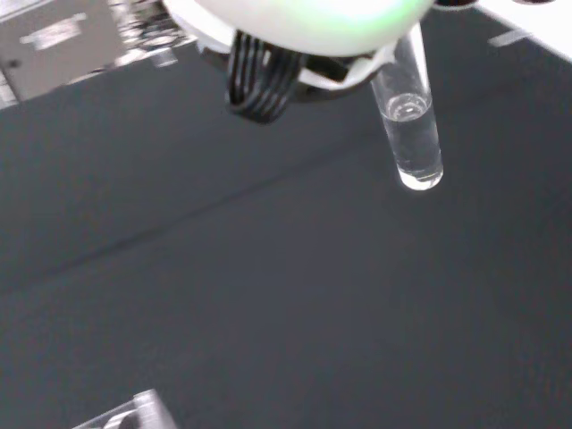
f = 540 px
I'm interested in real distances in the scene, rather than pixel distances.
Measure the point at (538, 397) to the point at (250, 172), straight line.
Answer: Between the point at (538, 397) and the point at (250, 172), the distance is 33.7 centimetres.
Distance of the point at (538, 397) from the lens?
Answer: The point at (538, 397) sits 38.2 centimetres from the camera.
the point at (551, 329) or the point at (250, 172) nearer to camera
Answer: Out of the point at (551, 329) and the point at (250, 172), closest to the camera is the point at (551, 329).
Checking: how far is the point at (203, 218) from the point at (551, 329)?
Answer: As the crow flies, the point at (203, 218) to the point at (551, 329) is 32.0 centimetres.
